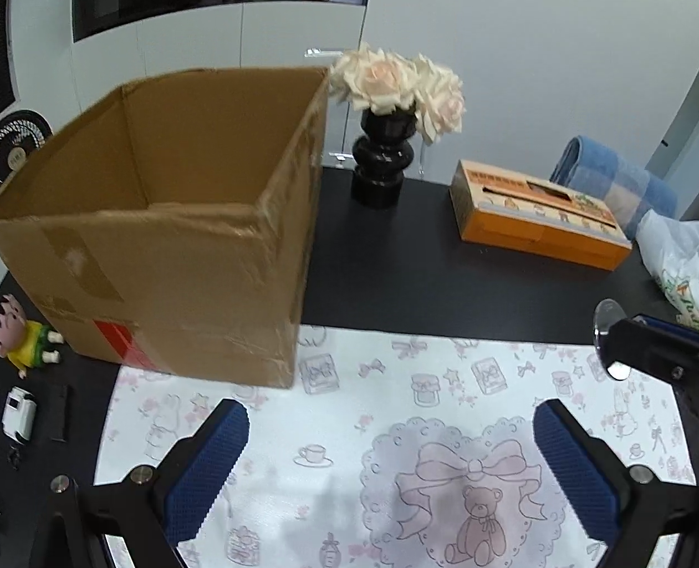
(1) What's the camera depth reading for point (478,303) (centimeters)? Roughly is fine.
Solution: 43 cm
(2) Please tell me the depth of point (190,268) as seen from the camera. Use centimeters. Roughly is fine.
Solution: 19 cm
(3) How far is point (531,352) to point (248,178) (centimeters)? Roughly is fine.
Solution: 45 cm
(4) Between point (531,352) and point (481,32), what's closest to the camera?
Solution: point (531,352)
